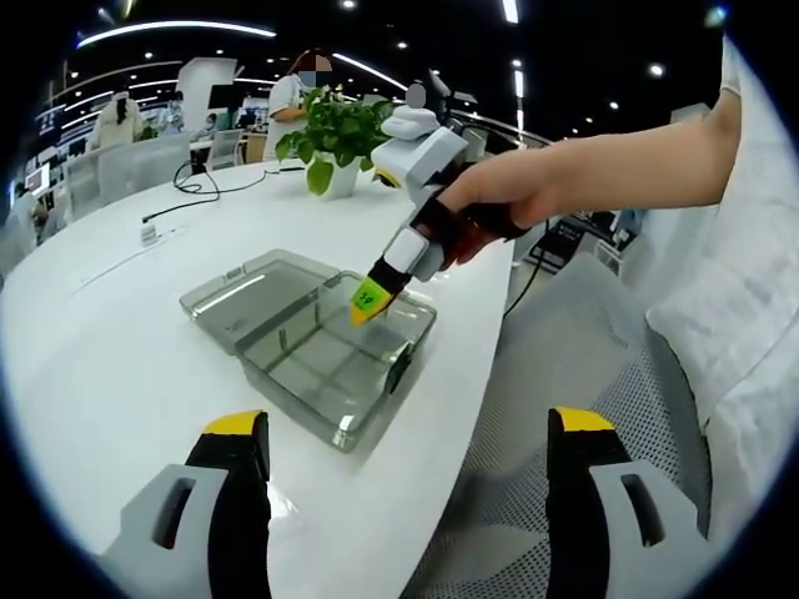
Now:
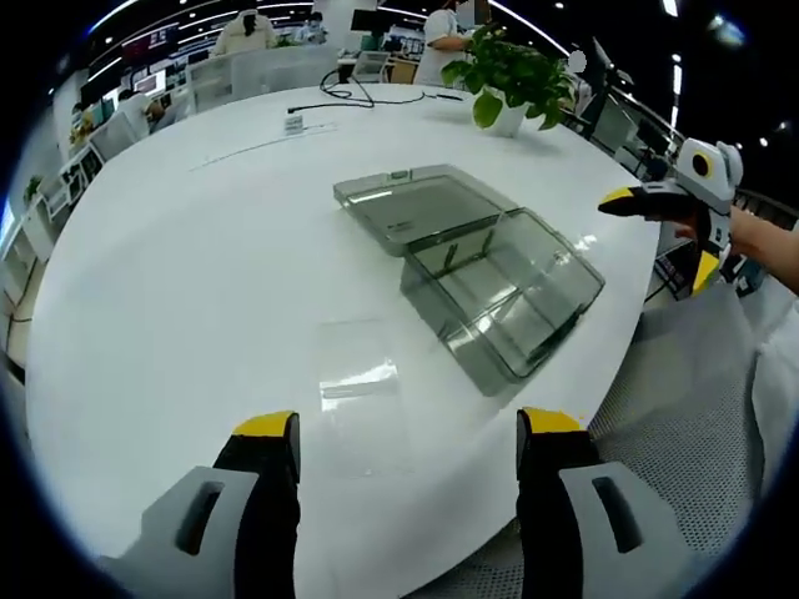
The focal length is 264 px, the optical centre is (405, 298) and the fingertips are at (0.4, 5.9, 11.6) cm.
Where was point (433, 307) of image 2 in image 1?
[274, 395]
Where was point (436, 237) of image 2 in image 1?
[261, 329]
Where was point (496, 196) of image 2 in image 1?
[320, 267]
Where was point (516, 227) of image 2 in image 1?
[343, 291]
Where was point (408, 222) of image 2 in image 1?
[243, 319]
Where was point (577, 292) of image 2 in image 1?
[411, 331]
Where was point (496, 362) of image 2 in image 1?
[331, 427]
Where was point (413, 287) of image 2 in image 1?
[255, 381]
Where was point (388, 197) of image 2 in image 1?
[227, 298]
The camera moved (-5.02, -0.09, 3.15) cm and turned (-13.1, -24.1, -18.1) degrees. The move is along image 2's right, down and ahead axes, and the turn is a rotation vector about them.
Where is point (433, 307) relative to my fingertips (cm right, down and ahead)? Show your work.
In image 1: (274, 395)
Lens distortion: too large to triangulate
Estimated depth ~ 17.6 cm
Right of the camera = (x - centre x) * depth / focal length = (433 - 405) * 17.6 / 264 = 1.9 cm
Down from the camera = (y - centre y) * depth / focal length = (307 - 298) * 17.6 / 264 = 0.6 cm
From the fingertips = (right, down, depth) - fingertips = (1.9, 0.6, 17.6) - (0.4, 5.9, 11.6) = (1.5, -5.3, 6.0) cm
Between the fingers? no
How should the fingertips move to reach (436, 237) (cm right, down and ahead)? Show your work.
In image 1: (261, 329)
Lens distortion: too large to triangulate
Estimated depth ~ 19.8 cm
Right of the camera = (x - centre x) * depth / focal length = (436 - 405) * 19.8 / 264 = 2.3 cm
Down from the camera = (y - centre y) * depth / focal length = (237 - 298) * 19.8 / 264 = -4.6 cm
From the fingertips = (right, down, depth) - fingertips = (2.3, -4.6, 19.8) - (0.4, 5.9, 11.6) = (1.9, -10.5, 8.2) cm
Between the fingers? no
